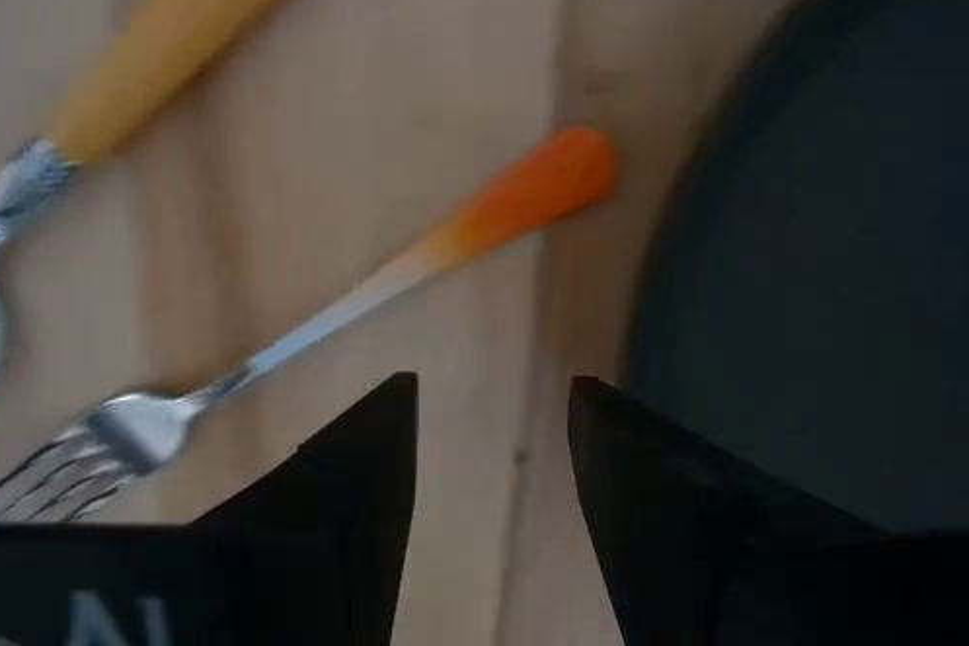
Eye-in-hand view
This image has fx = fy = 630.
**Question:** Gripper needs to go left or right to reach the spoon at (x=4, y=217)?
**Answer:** Left.

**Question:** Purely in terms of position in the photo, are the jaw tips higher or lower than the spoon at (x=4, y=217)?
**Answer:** Lower.

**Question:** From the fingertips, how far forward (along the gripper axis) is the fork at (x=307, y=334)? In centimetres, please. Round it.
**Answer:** Approx. 4 centimetres.

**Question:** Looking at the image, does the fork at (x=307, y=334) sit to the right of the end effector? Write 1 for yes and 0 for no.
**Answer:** 0

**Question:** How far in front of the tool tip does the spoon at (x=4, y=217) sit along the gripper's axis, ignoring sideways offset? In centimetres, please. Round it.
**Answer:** Approx. 3 centimetres.

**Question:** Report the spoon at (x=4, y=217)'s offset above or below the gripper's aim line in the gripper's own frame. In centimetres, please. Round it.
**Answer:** 3 centimetres up.

